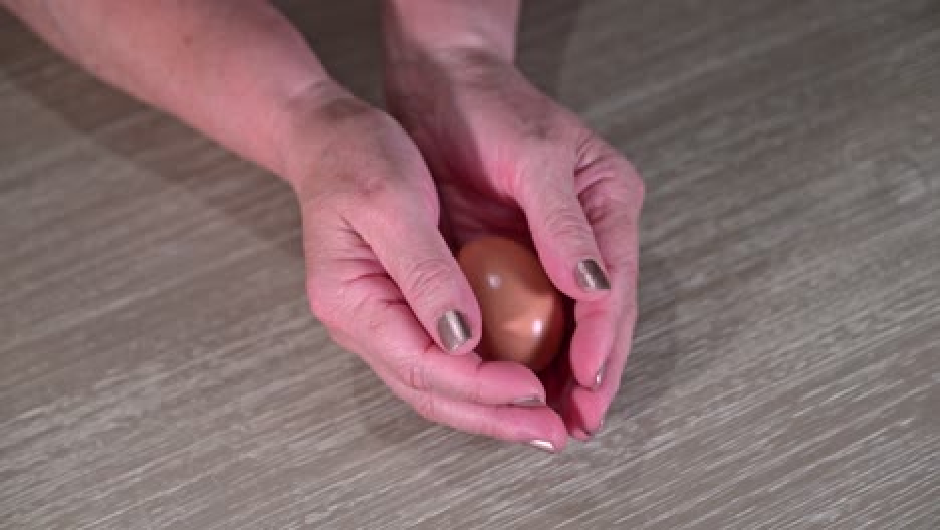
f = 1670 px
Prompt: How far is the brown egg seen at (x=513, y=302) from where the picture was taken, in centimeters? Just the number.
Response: 64.1

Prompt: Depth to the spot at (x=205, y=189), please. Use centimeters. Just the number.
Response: 75.2

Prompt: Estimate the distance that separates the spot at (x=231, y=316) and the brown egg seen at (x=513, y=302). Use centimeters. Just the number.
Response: 13.2

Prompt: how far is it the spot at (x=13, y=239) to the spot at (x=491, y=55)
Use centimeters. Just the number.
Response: 22.6

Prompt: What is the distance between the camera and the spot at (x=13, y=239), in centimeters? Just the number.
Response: 73.8

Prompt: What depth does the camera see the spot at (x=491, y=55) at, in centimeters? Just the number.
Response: 72.1

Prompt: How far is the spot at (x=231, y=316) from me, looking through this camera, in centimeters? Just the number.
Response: 70.3

